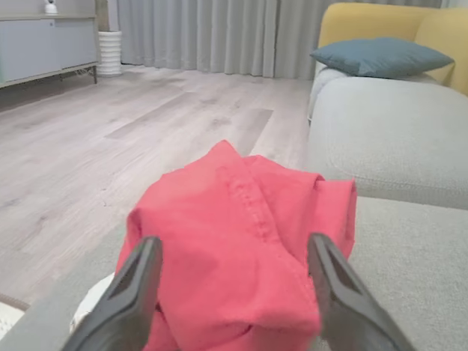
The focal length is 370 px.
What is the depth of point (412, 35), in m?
2.471
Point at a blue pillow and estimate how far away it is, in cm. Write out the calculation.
Position in the image: (383, 57)
Endpoints: (314, 58), (450, 58)
Apparent span = 450 − 314 = 136 px
True span ≈ 60.8 cm
Depth = focal length × true span / apparent span = 370 × 60.8 / 136 = 165.4 cm
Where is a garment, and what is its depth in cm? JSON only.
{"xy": [234, 210], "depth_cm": 23.7}
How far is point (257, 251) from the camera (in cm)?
20.6
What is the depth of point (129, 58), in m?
3.870
